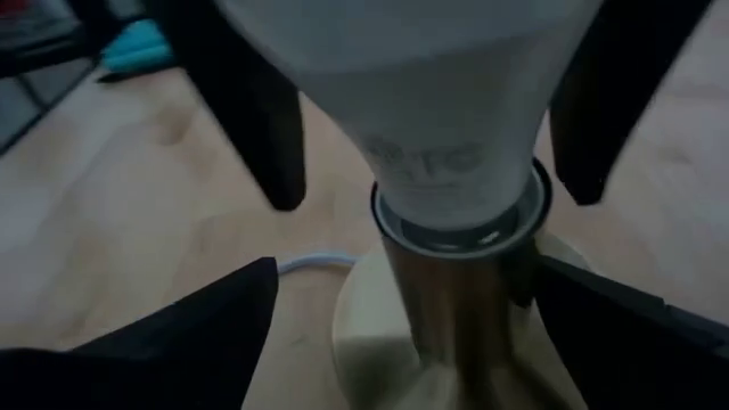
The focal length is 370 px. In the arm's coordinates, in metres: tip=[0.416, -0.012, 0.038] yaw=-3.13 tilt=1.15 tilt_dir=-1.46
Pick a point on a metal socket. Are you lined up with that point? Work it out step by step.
Metal socket: pixel (450, 297)
Spot straight below the gripper: (402, 269)
Error right in the picture ≈ 0.012 m
Error up in the picture ≈ -0.017 m
Picture right, in the arm's axes = (cos(yaw), sin(yaw)) = (cos(-3.13), sin(-3.13)) = (-1.000, -0.012)
Picture up, in the arm's axes = (-sin(yaw), cos(yaw)) = (0.012, -1.000)
Move = error right * picture right + error up * picture up = 0.012 * (-1.000, -0.012) + (-0.017) * (0.012, -1.000) = (-0.012, 0.017) m
Target = tip + move = (0.416, -0.012) + (-0.012, 0.017) = (0.404, 0.005) m
Distance to move = sqrt((-0.012)^2 + 0.017^2) = 0.021 m
Lined up (within 0.02 m)? 0.021 >= 0.02, so no
